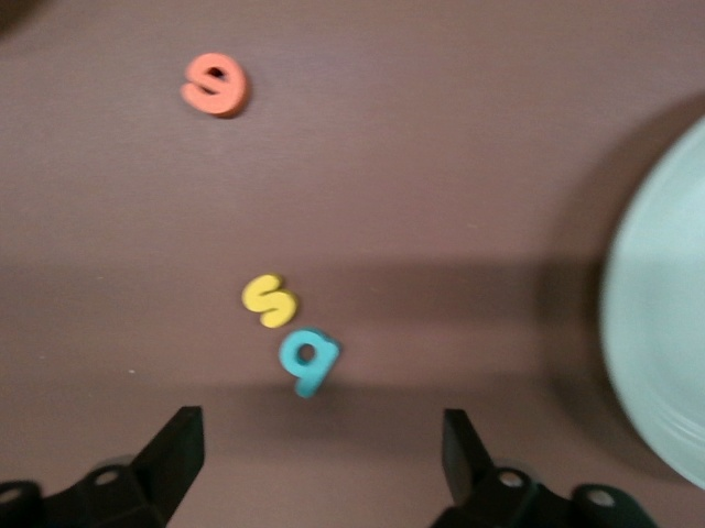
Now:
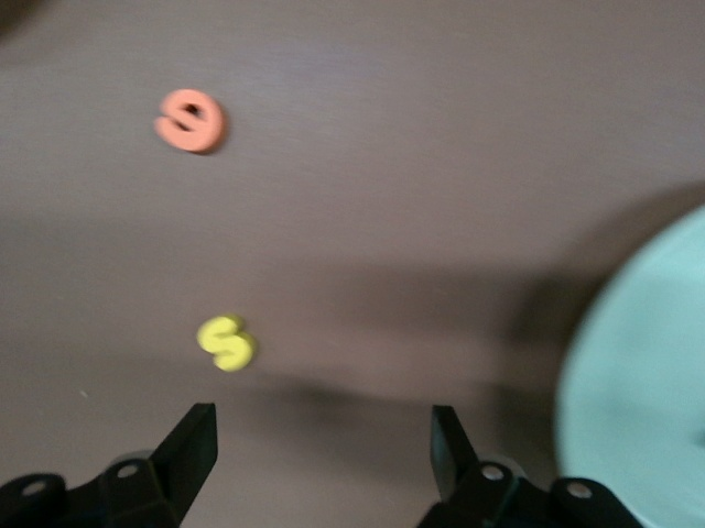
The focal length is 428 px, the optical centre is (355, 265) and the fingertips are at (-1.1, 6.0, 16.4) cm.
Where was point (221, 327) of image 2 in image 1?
[265, 285]
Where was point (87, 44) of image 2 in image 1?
[102, 20]
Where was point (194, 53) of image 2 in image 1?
[212, 19]
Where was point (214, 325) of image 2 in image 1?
[257, 283]
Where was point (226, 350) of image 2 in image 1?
[271, 307]
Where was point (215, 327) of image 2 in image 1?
[258, 285]
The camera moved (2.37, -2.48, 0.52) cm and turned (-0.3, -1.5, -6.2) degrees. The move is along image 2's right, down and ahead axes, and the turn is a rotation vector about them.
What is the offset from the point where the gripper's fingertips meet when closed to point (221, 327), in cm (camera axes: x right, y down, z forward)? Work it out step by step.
Same point in image 1: (265, 285)
Lens distortion: small
Corrected for the turn = (265, 285) rotated by (0.3, 1.5, 6.2) degrees = (275, 273)
Disparity in x = 275 - 221 = 54 px
Pixels from centre = 275 - 355 = -80 px
Depth = (focal length * move right - pixels from centre * move ahead) / disparity = (428 * 2.37 - (-80) * 0.52) / 54 = (1014.36 - (-41.6)) / 54 = 1055.96 / 54 = 19.6 cm
Right of the camera = (x - centre x) * depth / focal length = (221 - 355) * 19.6 / 428 = -6.1 cm
Down from the camera = (y - centre y) * depth / focal length = (327 - 265) * 19.6 / 428 = 2.8 cm
From the fingertips = (right, down, depth) - fingertips = (-6.1, 2.8, 19.6) - (-1.1, 6.0, 16.4) = (-5.0, -3.2, 3.2) cm
Between the fingers? no
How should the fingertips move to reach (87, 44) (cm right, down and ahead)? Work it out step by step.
Same point in image 1: (102, 20)
Lens distortion: small
Corrected for the turn = (102, 20) rotated by (0.3, 1.5, 6.2) degrees = (144, -5)
Disparity in x = 144 - 87 = 57 px
Pixels from centre = 144 - 355 = -211 px
Depth = (focal length * move right - pixels from centre * move ahead) / disparity = (428 * 2.37 - (-211) * 0.52) / 57 = (1014.36 - (-109.72)) / 57 = 1124.08 / 57 = 19.7 cm
Right of the camera ≈ -12.5 cm
Down from the camera ≈ -10.4 cm
From the fingertips = (right, down, depth) - fingertips = (-12.5, -10.4, 19.7) - (-1.1, 6.0, 16.4) = (-11.4, -16.4, 3.3) cm
Between the fingers? no
